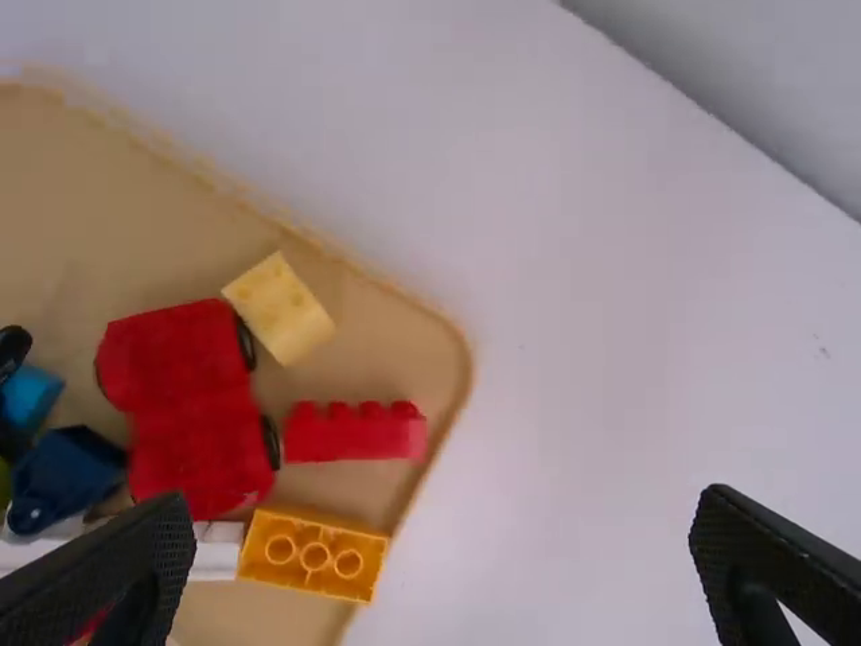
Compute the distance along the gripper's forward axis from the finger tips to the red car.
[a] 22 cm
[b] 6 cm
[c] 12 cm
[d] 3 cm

c

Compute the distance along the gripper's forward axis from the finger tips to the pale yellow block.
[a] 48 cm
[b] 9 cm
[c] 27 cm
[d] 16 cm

d

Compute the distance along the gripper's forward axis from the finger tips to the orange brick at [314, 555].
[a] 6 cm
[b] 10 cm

b

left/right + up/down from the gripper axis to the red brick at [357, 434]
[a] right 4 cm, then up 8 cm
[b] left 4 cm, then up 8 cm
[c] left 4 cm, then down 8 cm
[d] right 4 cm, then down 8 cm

c

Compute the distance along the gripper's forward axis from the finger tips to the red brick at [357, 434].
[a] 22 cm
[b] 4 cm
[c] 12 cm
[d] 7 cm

c

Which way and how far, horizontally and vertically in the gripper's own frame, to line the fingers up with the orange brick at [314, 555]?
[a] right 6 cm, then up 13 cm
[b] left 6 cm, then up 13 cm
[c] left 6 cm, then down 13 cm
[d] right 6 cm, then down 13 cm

c

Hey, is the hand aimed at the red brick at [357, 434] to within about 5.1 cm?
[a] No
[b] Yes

a

